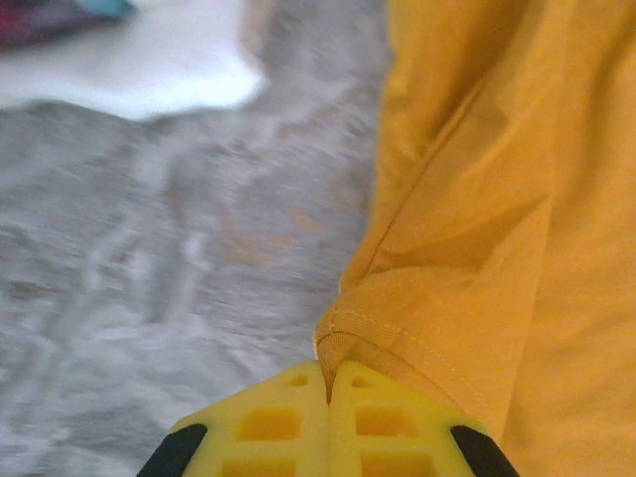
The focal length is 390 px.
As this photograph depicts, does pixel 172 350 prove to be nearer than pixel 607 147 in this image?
No

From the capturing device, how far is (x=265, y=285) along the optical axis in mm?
143

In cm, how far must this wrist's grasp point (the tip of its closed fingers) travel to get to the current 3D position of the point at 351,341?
1.2

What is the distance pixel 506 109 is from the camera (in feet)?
0.379

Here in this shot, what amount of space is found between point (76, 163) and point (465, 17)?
0.147 metres

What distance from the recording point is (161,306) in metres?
0.152

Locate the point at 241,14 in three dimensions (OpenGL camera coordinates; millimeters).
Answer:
(-22, 61, -104)

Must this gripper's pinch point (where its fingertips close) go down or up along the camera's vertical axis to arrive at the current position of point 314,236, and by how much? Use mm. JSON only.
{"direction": "up", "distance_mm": 36}

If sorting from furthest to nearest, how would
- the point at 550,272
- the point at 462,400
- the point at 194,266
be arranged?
the point at 194,266 > the point at 550,272 > the point at 462,400

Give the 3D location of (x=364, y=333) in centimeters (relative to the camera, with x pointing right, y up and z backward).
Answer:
(1.0, -2.3, -9.4)

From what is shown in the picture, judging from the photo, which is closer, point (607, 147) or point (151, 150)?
point (607, 147)

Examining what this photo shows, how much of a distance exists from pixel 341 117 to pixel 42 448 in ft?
0.638

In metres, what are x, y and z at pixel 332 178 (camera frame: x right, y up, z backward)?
(0.003, 0.021, -0.133)

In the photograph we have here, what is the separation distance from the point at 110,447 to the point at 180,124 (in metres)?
0.141

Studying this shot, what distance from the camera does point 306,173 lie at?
0.134 meters

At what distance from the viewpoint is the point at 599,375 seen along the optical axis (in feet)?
0.417

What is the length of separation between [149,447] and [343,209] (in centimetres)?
13.1

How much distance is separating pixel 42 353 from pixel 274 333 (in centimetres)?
10.5

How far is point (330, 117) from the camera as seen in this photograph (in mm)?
130

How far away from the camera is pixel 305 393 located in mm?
74

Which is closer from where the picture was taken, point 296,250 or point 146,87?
point 146,87

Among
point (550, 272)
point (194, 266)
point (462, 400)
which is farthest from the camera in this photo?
point (194, 266)

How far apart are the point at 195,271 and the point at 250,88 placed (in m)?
0.071

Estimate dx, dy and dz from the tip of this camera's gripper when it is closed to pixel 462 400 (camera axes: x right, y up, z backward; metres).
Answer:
(0.036, -0.009, -0.011)

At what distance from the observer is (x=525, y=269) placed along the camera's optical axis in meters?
0.121

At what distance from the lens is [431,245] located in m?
0.121

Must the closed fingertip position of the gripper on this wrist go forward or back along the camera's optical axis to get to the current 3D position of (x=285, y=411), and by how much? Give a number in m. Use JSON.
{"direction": "back", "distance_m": 0.022}
